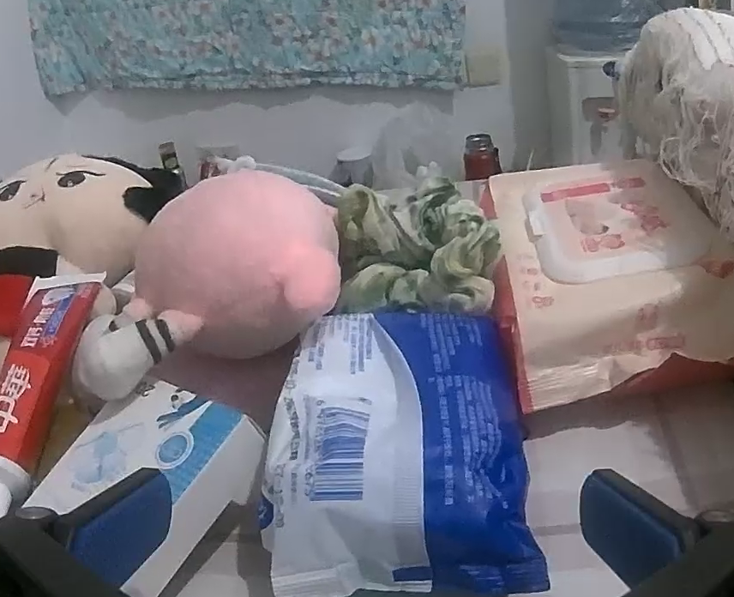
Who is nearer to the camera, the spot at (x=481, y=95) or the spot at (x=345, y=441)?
The spot at (x=345, y=441) is closer.

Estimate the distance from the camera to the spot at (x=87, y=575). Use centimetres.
That's 6.9 centimetres.

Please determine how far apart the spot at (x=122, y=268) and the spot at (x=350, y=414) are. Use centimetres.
It comes to 22.5 centimetres.

